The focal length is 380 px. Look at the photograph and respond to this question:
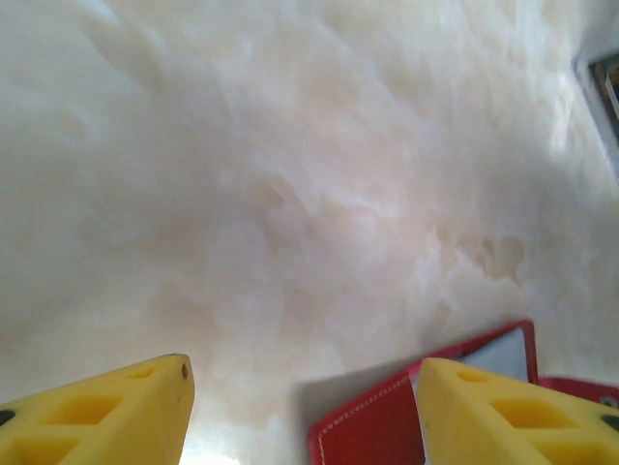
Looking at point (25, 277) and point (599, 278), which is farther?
point (599, 278)

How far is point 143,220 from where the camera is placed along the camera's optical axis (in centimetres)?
12.2

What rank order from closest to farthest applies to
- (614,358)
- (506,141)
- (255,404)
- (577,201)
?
(255,404) → (506,141) → (577,201) → (614,358)

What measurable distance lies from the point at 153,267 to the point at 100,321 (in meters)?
0.022

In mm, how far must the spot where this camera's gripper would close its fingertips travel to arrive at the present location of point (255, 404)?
57

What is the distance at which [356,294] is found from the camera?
0.535 feet

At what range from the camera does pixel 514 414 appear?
0.233ft

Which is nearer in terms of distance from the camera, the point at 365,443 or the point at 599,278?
the point at 365,443

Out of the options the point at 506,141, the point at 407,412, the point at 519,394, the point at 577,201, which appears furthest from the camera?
the point at 577,201

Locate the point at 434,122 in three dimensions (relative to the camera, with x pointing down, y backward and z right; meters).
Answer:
(-0.056, -0.189, 0.066)

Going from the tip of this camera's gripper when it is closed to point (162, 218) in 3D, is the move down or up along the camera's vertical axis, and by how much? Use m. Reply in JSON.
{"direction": "up", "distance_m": 0.040}

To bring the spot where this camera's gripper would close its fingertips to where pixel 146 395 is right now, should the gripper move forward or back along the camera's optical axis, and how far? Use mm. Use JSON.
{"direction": "back", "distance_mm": 25}

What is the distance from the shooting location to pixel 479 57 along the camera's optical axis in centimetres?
20.8

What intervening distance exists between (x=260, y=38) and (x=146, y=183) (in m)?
0.070

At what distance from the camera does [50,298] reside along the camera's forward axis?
10.9cm

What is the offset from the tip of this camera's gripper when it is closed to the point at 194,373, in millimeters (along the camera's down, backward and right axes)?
(12, -35, -38)

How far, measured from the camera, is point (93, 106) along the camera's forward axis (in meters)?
0.115

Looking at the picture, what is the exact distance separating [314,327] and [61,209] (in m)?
0.097

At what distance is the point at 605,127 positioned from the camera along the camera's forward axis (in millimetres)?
275

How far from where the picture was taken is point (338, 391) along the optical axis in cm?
15.8

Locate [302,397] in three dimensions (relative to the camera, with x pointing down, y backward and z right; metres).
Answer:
(0.064, -0.149, 0.000)

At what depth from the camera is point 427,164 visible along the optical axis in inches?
7.31

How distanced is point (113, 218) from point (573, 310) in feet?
0.923

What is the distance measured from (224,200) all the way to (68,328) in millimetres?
62

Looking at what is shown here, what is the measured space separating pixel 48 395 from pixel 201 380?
65mm

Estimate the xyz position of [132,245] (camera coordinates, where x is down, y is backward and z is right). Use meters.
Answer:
(0.003, -0.120, -0.054)

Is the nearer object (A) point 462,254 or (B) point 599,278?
(A) point 462,254
